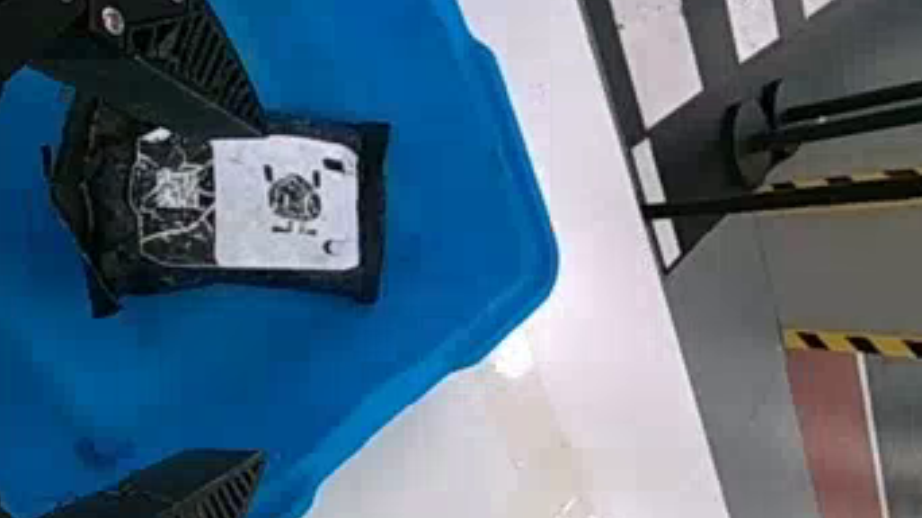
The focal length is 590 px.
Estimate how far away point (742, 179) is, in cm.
220.5
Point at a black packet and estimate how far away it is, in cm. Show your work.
Location: (165, 236)
Opposite edges: (55, 204), (384, 219)
Size in pixels = sqrt((384 - 55)^2 + (219 - 204)^2) = 329 px
Real size ≈ 12.7 cm
Distance from the camera = focal length * real size / size in pixels = 590 * 12.7 / 329 = 22.8 cm
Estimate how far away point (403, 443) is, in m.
0.320
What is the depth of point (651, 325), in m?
0.478
